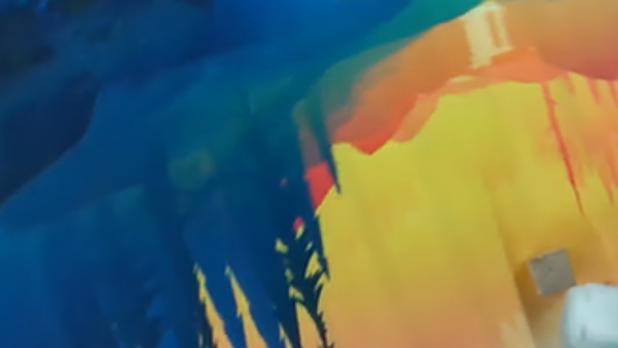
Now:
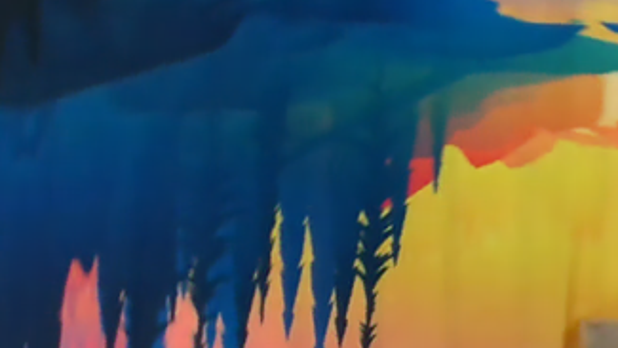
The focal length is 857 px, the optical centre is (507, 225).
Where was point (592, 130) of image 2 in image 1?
[468, 75]
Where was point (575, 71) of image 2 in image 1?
[431, 24]
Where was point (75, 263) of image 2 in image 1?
out of view
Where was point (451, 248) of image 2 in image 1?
[376, 241]
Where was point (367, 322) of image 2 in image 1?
[324, 343]
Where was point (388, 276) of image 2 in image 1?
[327, 292]
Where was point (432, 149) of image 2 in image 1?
[321, 153]
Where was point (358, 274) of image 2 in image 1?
[297, 302]
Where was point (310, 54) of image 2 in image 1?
[171, 108]
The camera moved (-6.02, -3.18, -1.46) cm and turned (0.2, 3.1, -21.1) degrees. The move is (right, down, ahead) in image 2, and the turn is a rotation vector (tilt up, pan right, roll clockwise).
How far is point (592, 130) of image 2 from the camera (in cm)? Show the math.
In image 1: (468, 75)
Lens distortion: small
With the camera's turn undone = (468, 75) rotated by (-0.2, -3.1, 21.1) degrees = (479, 65)
Shift in x = 479 - 592 = -113 px
Pixels from centre = 479 - 507 = -28 px
Depth = (focal length * move right - pixels from centre * move ahead) / shift = (857 * (-6.02) - (-28) * (-1.46)) / (-113) = (-5159.14 - 40.88) / (-113) = -5200.02 / (-113) = 46.0 cm
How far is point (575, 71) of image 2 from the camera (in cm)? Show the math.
In image 1: (431, 24)
Lens distortion: small
With the camera's turn undone = (431, 24) rotated by (-0.2, -3.1, 21.1) degrees = (463, 4)
Shift in x = 463 - 575 = -112 px
Pixels from centre = 463 - 507 = -44 px
Depth = (focal length * move right - pixels from centre * move ahead) / shift = (857 * (-6.02) - (-44) * (-1.46)) / (-112) = (-5159.14 - 64.24) / (-112) = -5223.38 / (-112) = 46.6 cm
